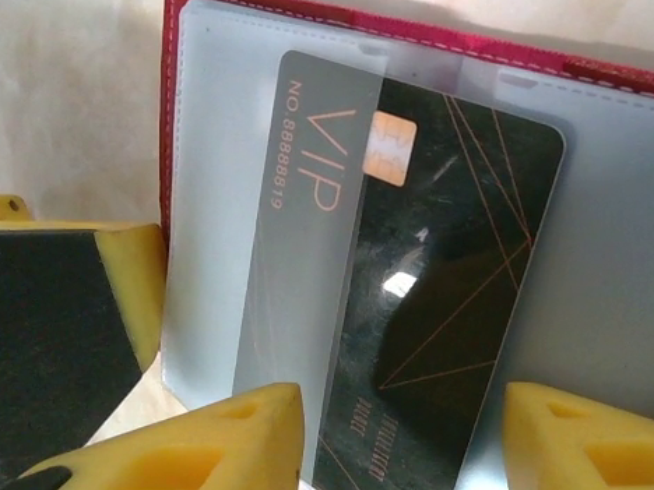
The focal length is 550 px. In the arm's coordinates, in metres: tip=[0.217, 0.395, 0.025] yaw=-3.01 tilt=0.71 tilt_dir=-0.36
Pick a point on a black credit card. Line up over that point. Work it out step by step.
Black credit card: at (422, 281)
Spot straight below the gripper: (420, 399)
Error right in the image ~ 0.001 m
Error up in the image ~ 0.021 m
Image right, in the arm's axes = (cos(yaw), sin(yaw)) = (cos(-3.01), sin(-3.01)) = (-0.991, -0.131)
Image up, in the arm's axes = (-sin(yaw), cos(yaw)) = (0.131, -0.991)
Move = error right * image right + error up * image up = 0.001 * (-0.991, -0.131) + 0.021 * (0.131, -0.991) = (0.002, -0.021) m
Goal = tip + move = (0.217, 0.395) + (0.002, -0.021) = (0.219, 0.374) m
Length of the move = sqrt(0.002**2 + (-0.021)**2) = 0.021 m
Lined up already (within 0.02 m)? 0.021 >= 0.02, so no
